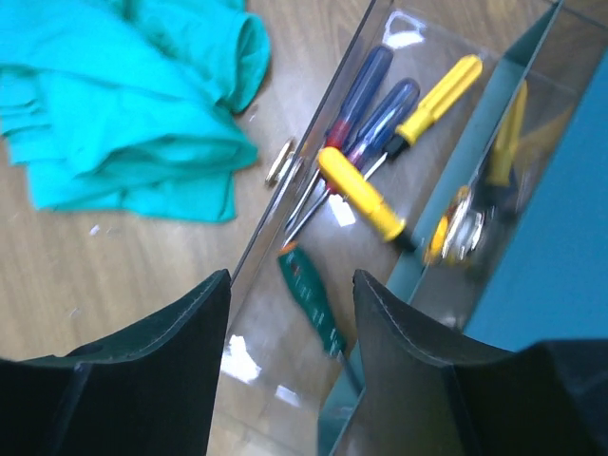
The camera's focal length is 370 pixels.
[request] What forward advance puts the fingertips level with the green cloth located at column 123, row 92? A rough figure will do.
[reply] 15 cm.
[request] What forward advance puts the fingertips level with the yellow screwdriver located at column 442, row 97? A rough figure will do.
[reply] 17 cm.
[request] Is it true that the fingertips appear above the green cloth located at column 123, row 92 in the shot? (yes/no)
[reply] No.
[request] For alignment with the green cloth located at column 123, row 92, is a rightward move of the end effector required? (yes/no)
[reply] No.
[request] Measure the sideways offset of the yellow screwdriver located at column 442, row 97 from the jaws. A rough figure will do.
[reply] Right 11 cm.
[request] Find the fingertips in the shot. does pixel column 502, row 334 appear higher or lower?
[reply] Lower.
